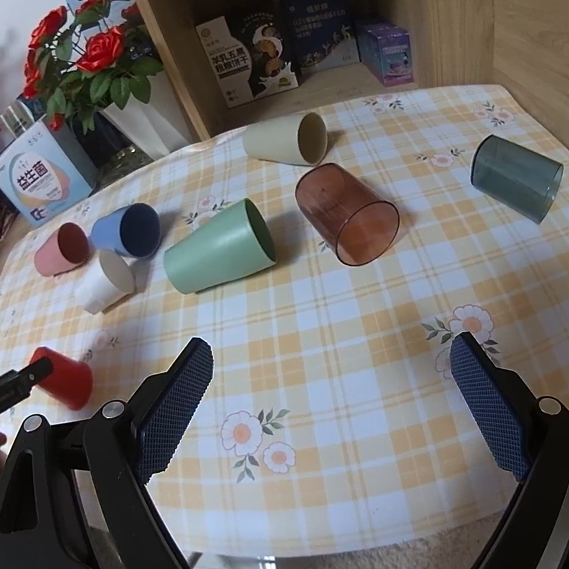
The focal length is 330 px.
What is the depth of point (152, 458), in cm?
6.3
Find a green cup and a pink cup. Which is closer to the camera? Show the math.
Green cup: at (233, 247), depth ≈ 28.4 cm
Pink cup: at (64, 251), depth ≈ 37.5 cm
Comparison: 28.4 < 37.5
Answer: green cup
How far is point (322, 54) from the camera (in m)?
0.667
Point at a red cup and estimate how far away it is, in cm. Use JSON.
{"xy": [70, 382], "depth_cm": 25.5}
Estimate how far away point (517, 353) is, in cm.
22.6
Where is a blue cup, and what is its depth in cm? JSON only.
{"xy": [130, 231], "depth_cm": 35.8}
